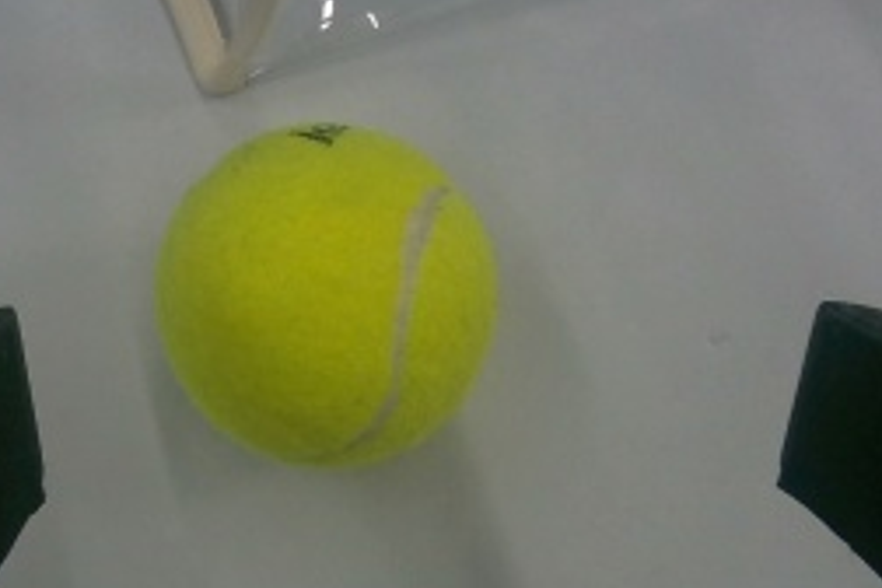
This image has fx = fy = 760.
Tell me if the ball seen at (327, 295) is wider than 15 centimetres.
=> no
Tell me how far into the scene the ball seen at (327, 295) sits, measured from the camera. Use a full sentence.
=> Along the camera's viewing axis, the ball seen at (327, 295) is 12.1 centimetres out.
